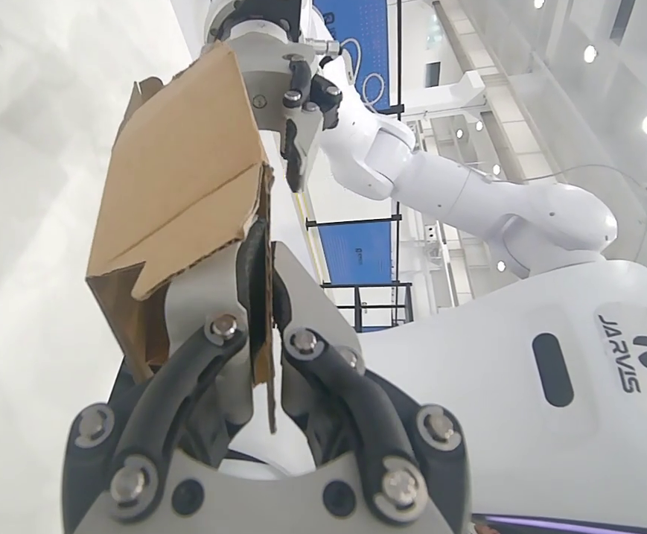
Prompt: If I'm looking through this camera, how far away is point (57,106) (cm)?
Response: Roughly 29.2 cm.

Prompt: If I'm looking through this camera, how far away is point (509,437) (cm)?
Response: Roughly 35.6 cm.

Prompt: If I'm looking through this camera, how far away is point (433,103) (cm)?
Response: Roughly 557.9 cm.

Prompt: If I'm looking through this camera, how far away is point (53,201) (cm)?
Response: Roughly 28.9 cm.

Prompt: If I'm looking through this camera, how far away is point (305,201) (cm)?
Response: Roughly 428.8 cm.

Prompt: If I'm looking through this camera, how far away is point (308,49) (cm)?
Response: Roughly 21.0 cm.

